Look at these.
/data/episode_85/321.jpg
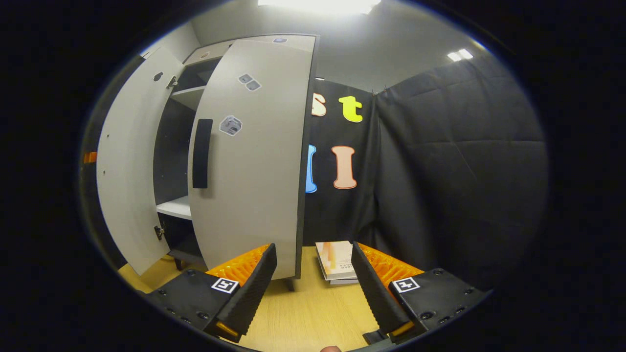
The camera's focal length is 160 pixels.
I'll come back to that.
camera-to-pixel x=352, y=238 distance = 103.2 cm.
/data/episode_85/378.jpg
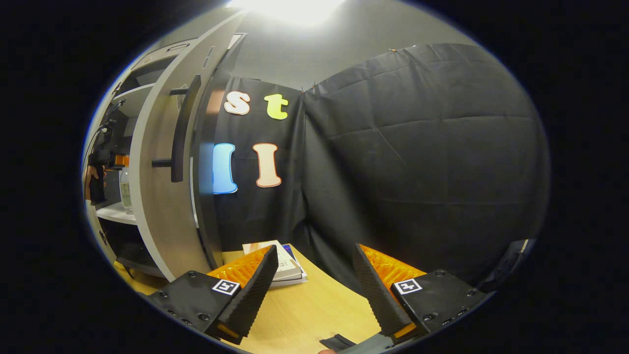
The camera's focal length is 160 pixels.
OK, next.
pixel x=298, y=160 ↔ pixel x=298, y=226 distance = 52.3 cm.
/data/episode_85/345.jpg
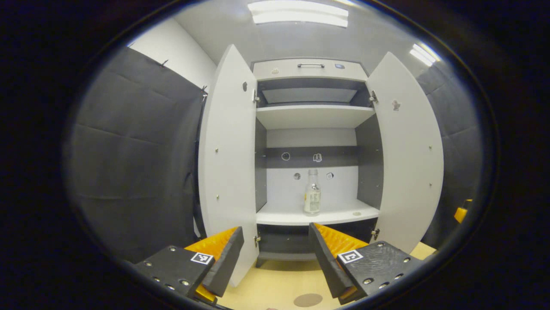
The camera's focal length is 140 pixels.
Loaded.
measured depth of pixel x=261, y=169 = 63.9 cm.
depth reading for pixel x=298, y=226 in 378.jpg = 102.2 cm.
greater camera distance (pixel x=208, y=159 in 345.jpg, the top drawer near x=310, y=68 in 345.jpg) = The top drawer near x=310, y=68 in 345.jpg.
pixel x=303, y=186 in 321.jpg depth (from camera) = 39.1 cm.
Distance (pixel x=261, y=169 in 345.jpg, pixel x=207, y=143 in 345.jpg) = 43.1 cm.
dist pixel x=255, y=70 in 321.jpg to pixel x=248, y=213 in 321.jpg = 45.4 cm.
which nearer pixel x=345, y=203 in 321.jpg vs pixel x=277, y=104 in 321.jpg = Pixel x=277, y=104 in 321.jpg.
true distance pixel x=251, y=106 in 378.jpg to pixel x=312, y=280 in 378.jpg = 120.1 cm.
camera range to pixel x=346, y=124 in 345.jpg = 63.0 cm.
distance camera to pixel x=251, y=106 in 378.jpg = 91.3 cm.
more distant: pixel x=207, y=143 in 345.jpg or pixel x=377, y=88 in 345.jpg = Pixel x=377, y=88 in 345.jpg.
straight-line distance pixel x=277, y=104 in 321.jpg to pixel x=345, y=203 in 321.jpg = 82.5 cm.
